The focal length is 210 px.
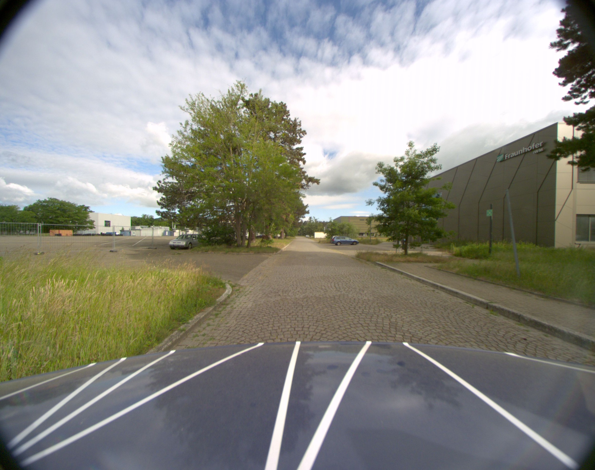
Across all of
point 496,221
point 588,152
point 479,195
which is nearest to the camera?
point 588,152

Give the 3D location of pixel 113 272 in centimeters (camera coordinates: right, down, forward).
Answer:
(-482, 93, 545)

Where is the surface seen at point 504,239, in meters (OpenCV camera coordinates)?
(19.40, 0.19, 19.66)

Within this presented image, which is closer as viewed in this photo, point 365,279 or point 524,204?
point 365,279

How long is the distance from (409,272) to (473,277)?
2.27 meters

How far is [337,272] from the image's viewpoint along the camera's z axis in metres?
9.31

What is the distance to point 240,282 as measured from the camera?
7.52 m

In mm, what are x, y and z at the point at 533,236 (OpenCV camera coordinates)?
(19355, -69, 17237)

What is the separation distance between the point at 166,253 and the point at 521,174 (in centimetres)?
3067

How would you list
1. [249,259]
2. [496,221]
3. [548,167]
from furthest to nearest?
1. [496,221]
2. [548,167]
3. [249,259]

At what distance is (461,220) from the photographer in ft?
81.8

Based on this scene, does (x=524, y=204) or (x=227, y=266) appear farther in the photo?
(x=524, y=204)

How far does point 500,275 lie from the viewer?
683 centimetres

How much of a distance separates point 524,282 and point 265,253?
14.2 metres

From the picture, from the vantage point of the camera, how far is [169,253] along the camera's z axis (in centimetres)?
1708

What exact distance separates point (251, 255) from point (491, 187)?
24.5 m

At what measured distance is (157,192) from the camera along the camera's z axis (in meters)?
22.4

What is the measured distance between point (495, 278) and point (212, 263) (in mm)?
12133

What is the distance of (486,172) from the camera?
852 inches

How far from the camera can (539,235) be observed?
55.1 ft

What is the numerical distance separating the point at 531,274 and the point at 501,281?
700 mm

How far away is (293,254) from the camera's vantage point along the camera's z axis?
1731 cm

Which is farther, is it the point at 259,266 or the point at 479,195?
the point at 479,195
